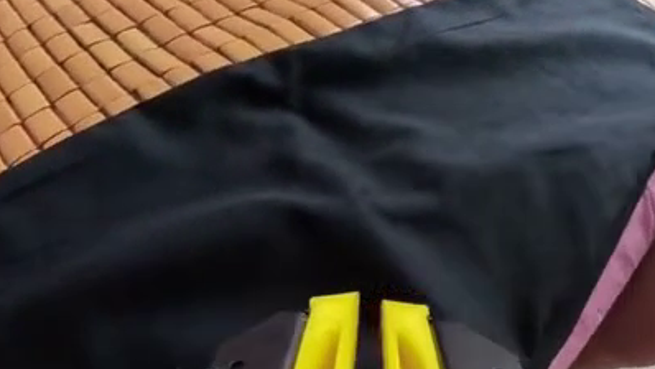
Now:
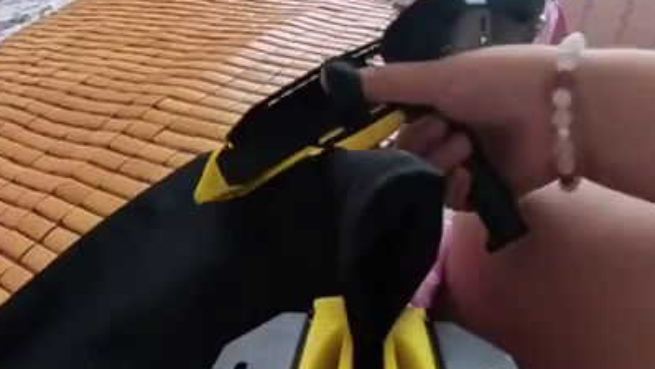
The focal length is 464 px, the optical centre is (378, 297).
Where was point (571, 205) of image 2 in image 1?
out of view
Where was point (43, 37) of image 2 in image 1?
out of view
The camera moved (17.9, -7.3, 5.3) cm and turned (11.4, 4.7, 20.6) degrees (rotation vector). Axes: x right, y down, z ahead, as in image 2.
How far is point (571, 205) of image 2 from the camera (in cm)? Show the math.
In image 1: out of view, so can't triangulate
Depth by eye ≈ 28.3 cm
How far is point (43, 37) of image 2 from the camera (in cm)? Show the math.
In image 1: out of view, so can't triangulate
Depth by eye ≈ 68.5 cm
